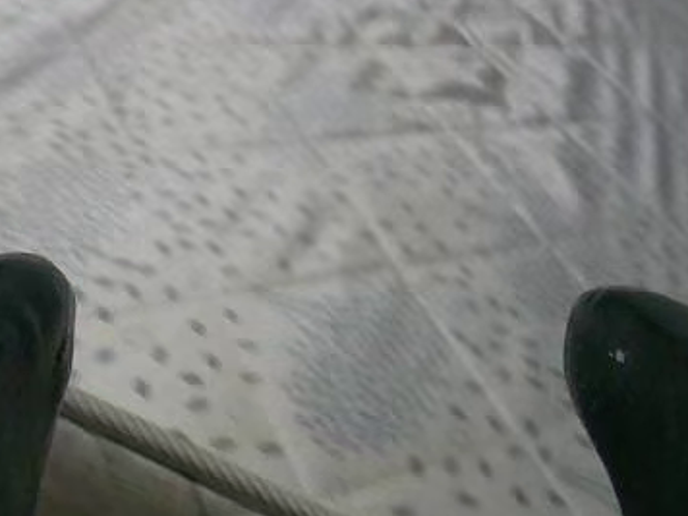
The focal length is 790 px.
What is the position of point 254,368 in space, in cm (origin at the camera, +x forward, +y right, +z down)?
(31.5, -3.6, 4.4)

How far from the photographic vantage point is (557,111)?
1.798 ft

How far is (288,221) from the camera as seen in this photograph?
385 millimetres

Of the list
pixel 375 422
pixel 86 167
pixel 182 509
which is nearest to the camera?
pixel 182 509

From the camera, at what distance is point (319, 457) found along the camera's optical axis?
0.296m

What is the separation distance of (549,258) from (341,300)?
0.433ft

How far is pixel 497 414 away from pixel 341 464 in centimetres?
7.9

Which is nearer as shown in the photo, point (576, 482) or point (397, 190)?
point (576, 482)

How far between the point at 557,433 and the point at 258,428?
13.0 cm

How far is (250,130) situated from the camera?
43.0 centimetres

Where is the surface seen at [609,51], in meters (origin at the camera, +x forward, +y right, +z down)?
(0.649, 0.212, -0.166)

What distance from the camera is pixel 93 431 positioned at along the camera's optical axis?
0.903 feet

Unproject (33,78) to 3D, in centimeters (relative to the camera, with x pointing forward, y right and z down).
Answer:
(40.5, -16.5, -9.6)

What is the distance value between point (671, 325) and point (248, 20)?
0.470m

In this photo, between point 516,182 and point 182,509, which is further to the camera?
point 516,182

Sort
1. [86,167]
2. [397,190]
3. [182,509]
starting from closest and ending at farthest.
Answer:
[182,509], [86,167], [397,190]

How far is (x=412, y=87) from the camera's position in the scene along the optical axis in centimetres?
51.5

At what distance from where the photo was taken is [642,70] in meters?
0.644

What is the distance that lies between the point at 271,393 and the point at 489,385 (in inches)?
3.93

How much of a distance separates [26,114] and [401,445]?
0.244 metres

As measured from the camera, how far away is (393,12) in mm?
587

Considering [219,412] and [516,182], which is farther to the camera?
[516,182]

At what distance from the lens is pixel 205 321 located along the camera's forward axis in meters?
0.324
